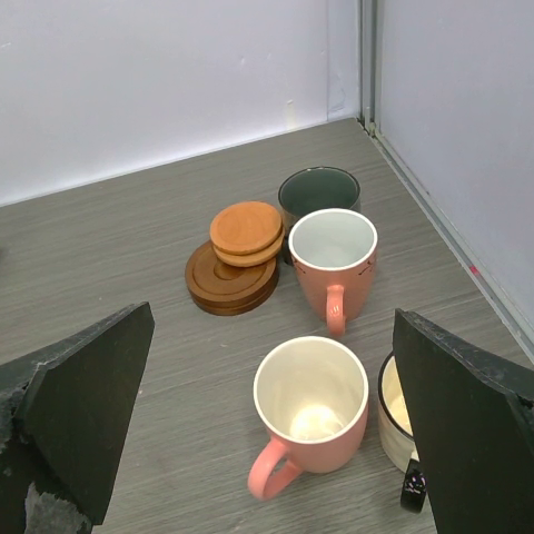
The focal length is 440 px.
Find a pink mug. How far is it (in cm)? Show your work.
Location: (312, 381)
Edge pixels: (306, 471), (314, 336)
Size in the image = √((314 − 306)² + (471 − 336)²) = 135 px
Real size ≈ 10.2 cm
Depth = focal length × real size ÷ size in the image = 440 × 10.2 ÷ 135 = 33.2 cm
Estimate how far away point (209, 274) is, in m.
0.51
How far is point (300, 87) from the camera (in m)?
0.72
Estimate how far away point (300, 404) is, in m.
0.37
